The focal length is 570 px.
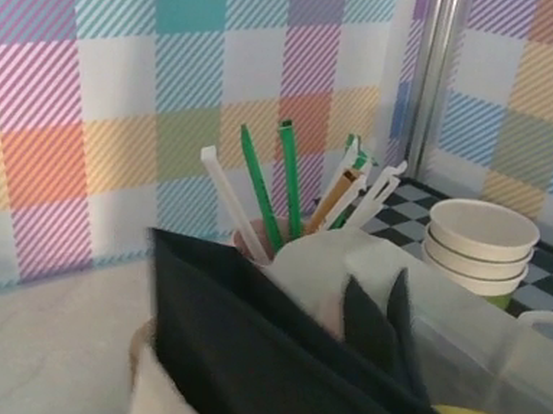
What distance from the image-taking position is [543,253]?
27.56 inches

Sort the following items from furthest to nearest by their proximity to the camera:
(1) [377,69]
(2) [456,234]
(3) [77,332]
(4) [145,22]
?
(1) [377,69] > (4) [145,22] > (3) [77,332] > (2) [456,234]

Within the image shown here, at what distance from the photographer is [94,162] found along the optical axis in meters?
0.62

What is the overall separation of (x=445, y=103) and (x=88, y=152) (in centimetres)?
53.4

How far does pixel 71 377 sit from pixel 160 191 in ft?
0.90

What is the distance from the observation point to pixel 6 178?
0.57 meters

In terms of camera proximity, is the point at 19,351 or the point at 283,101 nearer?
the point at 19,351

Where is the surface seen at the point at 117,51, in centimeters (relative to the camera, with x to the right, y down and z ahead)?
(-16.9, -16.6, 59.1)

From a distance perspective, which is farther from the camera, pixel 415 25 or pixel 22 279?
pixel 415 25

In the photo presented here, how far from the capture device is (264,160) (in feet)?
2.54

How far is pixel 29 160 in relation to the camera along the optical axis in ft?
1.90

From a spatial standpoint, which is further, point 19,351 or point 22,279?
point 22,279

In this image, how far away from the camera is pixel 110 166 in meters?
0.64

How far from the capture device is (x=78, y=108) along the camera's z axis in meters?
0.59

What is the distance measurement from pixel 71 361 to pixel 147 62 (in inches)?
12.90

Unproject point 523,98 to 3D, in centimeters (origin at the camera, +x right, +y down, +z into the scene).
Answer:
(31.6, -14.0, 78.5)

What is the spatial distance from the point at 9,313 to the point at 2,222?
10.3 centimetres

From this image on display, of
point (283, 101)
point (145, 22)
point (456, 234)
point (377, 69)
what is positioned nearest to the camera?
point (456, 234)

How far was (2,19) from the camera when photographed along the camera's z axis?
510 mm

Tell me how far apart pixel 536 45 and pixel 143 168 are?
51.2 cm

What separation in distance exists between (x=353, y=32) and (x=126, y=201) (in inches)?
14.68

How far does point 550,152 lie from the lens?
76.9 centimetres

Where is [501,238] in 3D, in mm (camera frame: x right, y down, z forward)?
(189, 27, 508)
